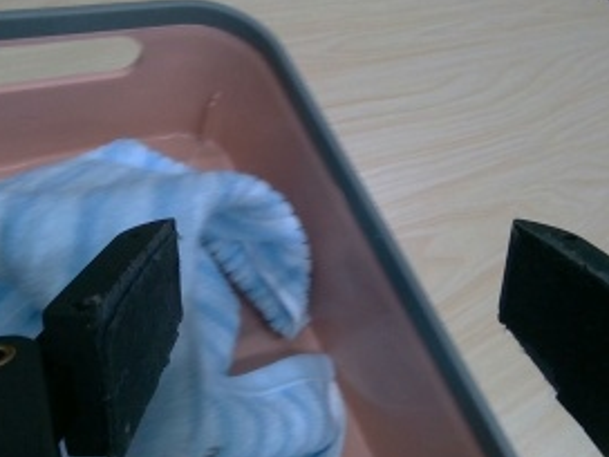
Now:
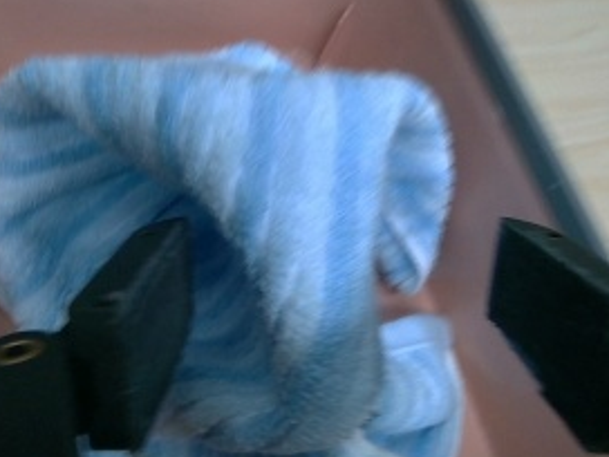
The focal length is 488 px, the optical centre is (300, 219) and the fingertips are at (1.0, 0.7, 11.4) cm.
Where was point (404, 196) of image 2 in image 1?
[268, 255]
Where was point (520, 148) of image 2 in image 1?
[352, 207]
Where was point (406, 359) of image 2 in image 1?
[277, 396]
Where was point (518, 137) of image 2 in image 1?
[349, 198]
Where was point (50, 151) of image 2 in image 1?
out of view
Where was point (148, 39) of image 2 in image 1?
[39, 140]
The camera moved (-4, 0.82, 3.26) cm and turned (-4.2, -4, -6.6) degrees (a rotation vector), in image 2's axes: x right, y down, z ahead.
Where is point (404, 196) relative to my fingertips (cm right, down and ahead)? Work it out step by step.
Match in image 1: (268, 255)
Lens distortion: small
Without the rotation = (268, 255) rotated by (4.2, 4, 6.6) degrees = (300, 217)
Shift in x = 300 - 404 = -104 px
Pixels from centre = 300 - 300 = 0 px
Depth = (focal length · move right - pixels from centre · move ahead) / shift = (488 · (-4) - 0 · 3.26) / (-104) = (-1952 - 0) / (-104) = -1952 / (-104) = 18.8 cm
Right of the camera = (x - centre x) · depth / focal length = (404 - 300) · 18.8 / 488 = 4.0 cm
Down from the camera = (y - centre y) · depth / focal length = (196 - 219) · 18.8 / 488 = -0.9 cm
From the fingertips = (right, down, depth) - fingertips = (4.0, -0.9, 18.8) - (1.0, 0.7, 11.4) = (3.0, -1.6, 7.4) cm
Is that point where the fingertips would close? no
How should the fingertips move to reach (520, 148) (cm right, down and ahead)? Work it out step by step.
Match in image 1: (352, 207)
Lens distortion: small
Without the rotation = (352, 207) rotated by (4.2, 4, 6.6) degrees = (390, 179)
Shift in x = 390 - 520 = -130 px
Pixels from centre = 390 - 300 = 90 px
Depth = (focal length · move right - pixels from centre · move ahead) / shift = (488 · (-4) - 90 · 3.26) / (-130) = (-1952 - 293.4) / (-130) = -2245.4 / (-130) = 17.3 cm
Right of the camera = (x - centre x) · depth / focal length = (520 - 300) · 17.3 / 488 = 7.8 cm
Down from the camera = (y - centre y) · depth / focal length = (148 - 219) · 17.3 / 488 = -2.5 cm
From the fingertips = (right, down, depth) - fingertips = (7.8, -2.5, 17.3) - (1.0, 0.7, 11.4) = (6.8, -3.2, 5.9) cm
Is that point where the fingertips would close? no
